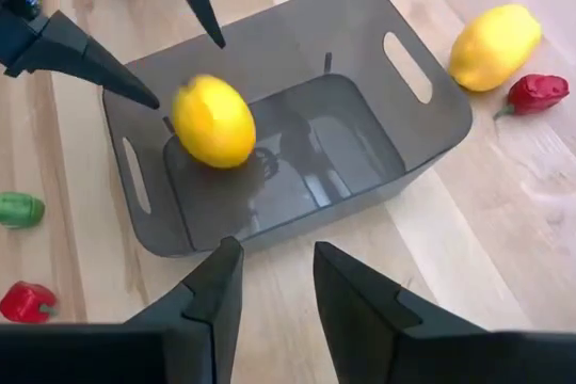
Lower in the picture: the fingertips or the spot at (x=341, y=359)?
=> the spot at (x=341, y=359)
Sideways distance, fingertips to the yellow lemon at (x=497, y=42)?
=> 16 centimeters to the right
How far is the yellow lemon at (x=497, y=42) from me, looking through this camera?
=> 24 centimeters
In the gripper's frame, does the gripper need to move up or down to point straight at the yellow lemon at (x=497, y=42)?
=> up
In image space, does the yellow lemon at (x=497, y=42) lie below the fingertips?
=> no
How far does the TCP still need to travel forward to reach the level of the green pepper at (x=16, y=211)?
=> 15 centimeters
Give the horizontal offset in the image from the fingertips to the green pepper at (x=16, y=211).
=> 20 centimeters to the left
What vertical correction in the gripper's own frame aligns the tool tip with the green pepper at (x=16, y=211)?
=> 5 centimeters down
